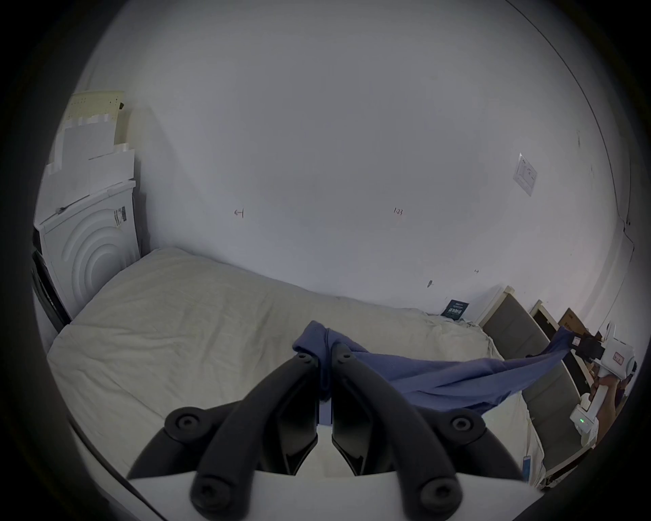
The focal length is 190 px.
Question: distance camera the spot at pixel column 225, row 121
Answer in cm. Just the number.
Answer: 56.0

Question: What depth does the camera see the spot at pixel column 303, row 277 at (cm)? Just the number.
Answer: 89.3

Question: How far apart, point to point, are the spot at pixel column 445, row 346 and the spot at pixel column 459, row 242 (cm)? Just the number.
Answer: 51.0

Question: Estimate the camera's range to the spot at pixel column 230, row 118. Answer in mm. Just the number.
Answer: 555

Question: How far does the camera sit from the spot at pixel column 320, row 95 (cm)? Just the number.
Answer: 52.2

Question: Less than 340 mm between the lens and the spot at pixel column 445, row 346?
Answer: No.

